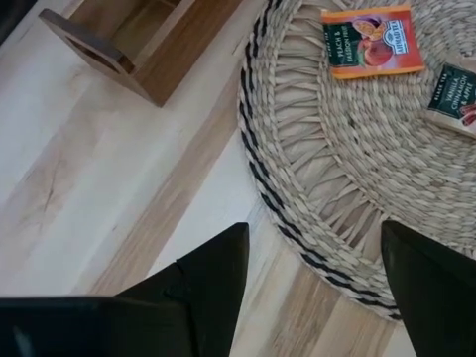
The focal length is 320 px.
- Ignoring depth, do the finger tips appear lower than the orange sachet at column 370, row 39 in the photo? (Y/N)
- Y.
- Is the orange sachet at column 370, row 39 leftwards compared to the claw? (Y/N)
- N
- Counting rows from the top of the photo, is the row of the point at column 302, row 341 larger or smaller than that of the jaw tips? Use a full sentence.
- The row number is larger for the point at column 302, row 341.
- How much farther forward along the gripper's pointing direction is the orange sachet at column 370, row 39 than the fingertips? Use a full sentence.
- Depth-wise, along the approach, the orange sachet at column 370, row 39 lies in front of the fingers by 0.191 meters.
